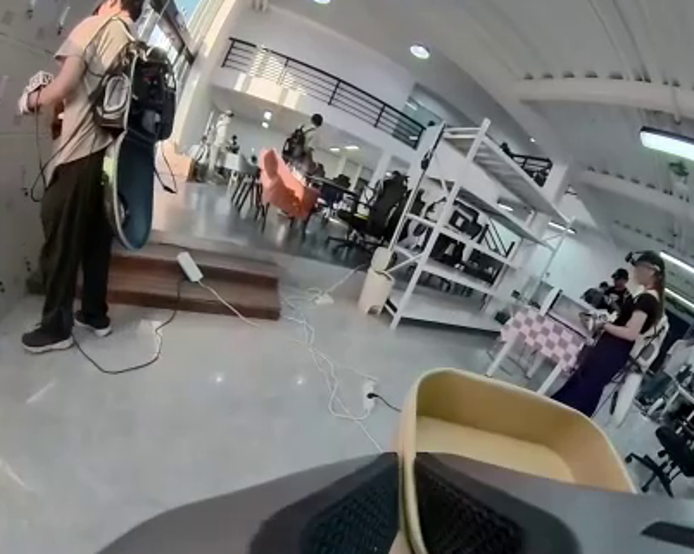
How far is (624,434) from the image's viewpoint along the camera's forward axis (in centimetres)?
148.5

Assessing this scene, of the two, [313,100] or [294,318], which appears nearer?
[294,318]

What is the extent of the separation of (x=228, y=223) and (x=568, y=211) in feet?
20.08

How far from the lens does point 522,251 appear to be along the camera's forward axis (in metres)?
3.18

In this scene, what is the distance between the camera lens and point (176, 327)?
1.44 metres

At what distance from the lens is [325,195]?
410.0cm

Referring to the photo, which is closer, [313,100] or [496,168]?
[496,168]

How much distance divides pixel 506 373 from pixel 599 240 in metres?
4.11

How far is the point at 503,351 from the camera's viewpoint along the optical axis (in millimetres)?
1896

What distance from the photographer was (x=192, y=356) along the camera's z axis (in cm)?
126.3

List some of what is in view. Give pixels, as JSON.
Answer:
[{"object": "shallow tan container", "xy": [525, 440]}]

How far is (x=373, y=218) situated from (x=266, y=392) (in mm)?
2403

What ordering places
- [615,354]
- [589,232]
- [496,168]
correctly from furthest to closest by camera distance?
[589,232], [496,168], [615,354]

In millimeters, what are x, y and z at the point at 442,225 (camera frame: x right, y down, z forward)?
(771, -451, 2069)

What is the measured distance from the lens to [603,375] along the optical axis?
1.06 m

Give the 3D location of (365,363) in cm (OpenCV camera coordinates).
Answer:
(10.9, 57.0, 165.5)

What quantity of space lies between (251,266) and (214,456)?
1526 mm

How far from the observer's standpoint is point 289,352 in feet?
5.03
